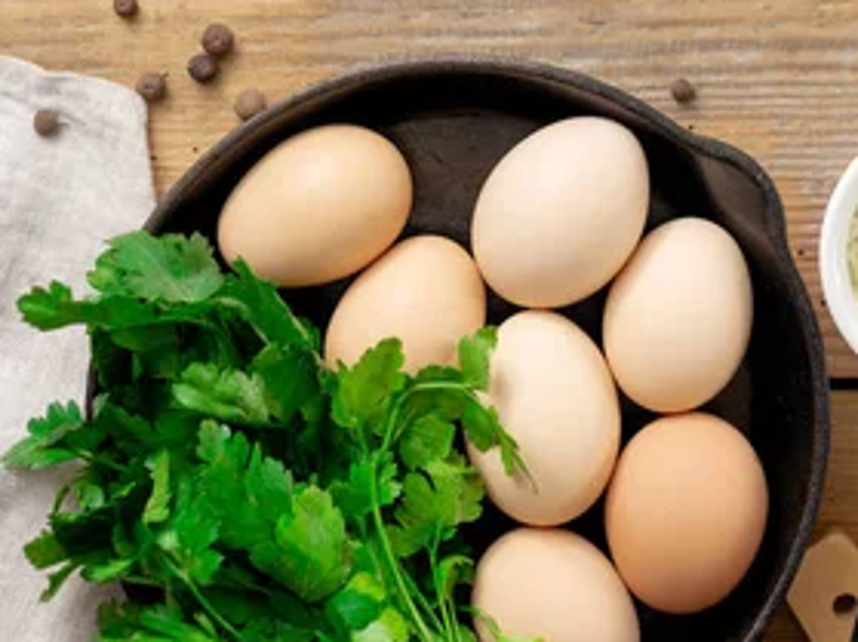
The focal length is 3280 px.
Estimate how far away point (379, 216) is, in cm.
90.4
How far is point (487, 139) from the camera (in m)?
0.94
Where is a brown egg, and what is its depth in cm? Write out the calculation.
Position in the image: (552, 419)
Endpoints: (548, 314), (552, 523)
Size in pixels = √((552 − 548)² + (523 − 314)²) = 209 px
True size ≈ 5.7 cm
Distance = focal length × true size / size in pixels = 3280 × 5.7 / 209 = 89.5 cm
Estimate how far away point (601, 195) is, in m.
0.89
